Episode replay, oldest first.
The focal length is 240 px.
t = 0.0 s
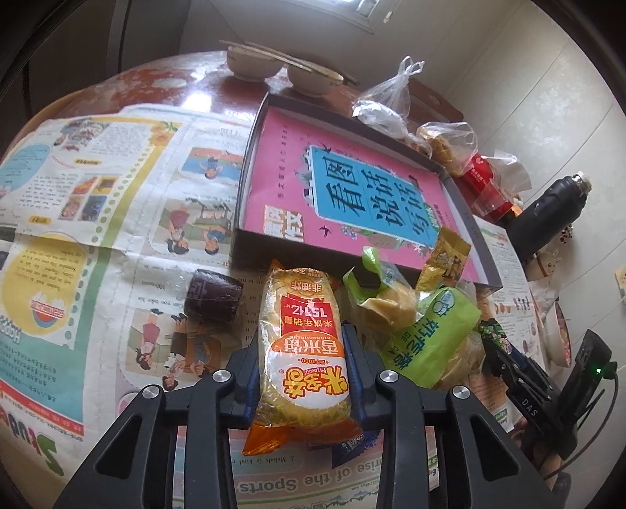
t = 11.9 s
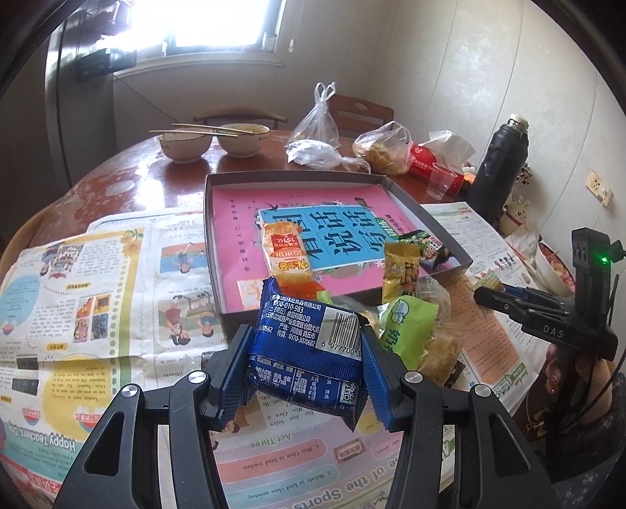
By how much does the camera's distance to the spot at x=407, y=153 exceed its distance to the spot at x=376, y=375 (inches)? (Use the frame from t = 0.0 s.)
9.4
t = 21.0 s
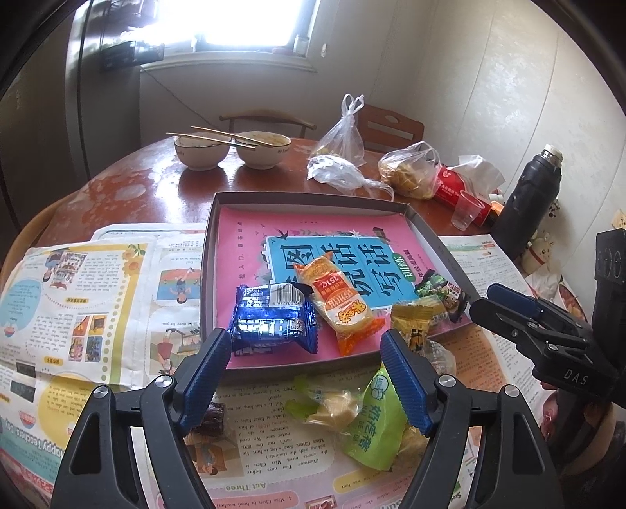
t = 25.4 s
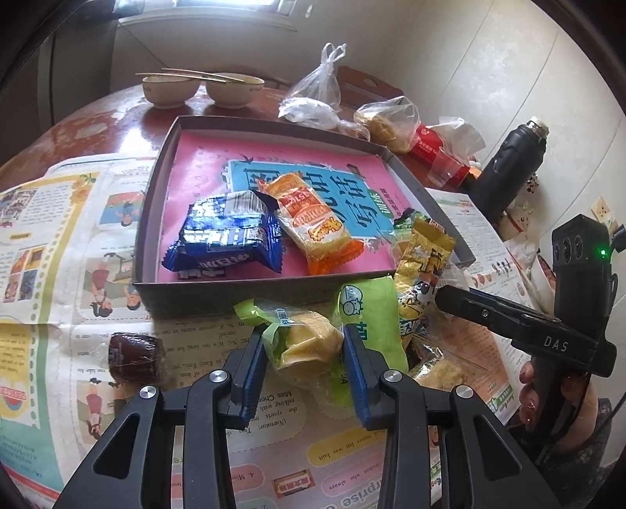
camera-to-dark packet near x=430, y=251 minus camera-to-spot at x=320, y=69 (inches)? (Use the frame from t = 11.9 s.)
-30.1
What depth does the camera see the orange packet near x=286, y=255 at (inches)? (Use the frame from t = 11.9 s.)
8.4
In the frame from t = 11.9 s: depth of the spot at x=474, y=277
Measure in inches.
12.1
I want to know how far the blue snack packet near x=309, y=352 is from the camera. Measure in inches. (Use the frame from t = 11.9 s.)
4.0
